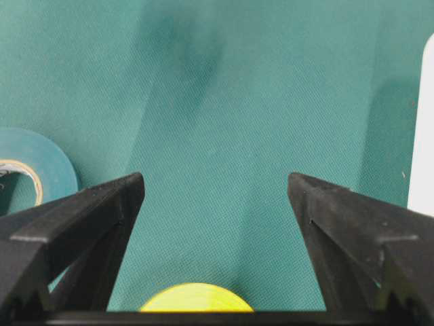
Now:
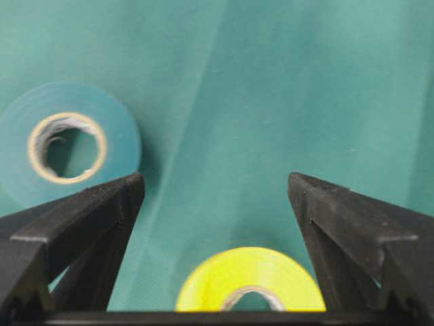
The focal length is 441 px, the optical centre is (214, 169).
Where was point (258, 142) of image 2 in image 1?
[201, 174]
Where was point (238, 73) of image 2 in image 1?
[178, 107]
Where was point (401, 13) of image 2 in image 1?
[338, 37]
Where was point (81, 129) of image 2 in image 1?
[20, 174]
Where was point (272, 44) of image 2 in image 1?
[212, 75]
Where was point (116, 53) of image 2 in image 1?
[55, 95]
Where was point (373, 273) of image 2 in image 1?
on the gripper
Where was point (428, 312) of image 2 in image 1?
on the gripper
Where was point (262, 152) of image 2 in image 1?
[204, 184]
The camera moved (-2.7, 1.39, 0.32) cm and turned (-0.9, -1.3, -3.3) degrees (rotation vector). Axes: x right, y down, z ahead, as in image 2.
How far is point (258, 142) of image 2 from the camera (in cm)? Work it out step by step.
Same point in image 1: (201, 174)
Lens distortion: small
Without the rotation = (201, 174) rotated by (0.9, 1.3, 3.3) degrees = (211, 167)
Parallax in x = 211 - 258 = -47 px
Pixels from centre = 211 - 214 = -3 px
Depth = (focal length * move right - pixels from centre * move ahead) / parallax = (441 * (-2.7) - (-3) * 0.32) / (-47) = (-1190.7 - (-0.96)) / (-47) = -1189.74 / (-47) = 25.3 cm
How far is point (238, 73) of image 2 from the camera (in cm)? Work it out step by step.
Same point in image 1: (178, 107)
Lens distortion: small
Without the rotation = (178, 107) rotated by (0.9, 1.3, 3.3) degrees = (192, 98)
Parallax in x = 192 - 238 = -46 px
Pixels from centre = 192 - 214 = -22 px
Depth = (focal length * move right - pixels from centre * move ahead) / parallax = (441 * (-2.7) - (-22) * 0.32) / (-46) = (-1190.7 - (-7.04)) / (-46) = -1183.66 / (-46) = 25.7 cm
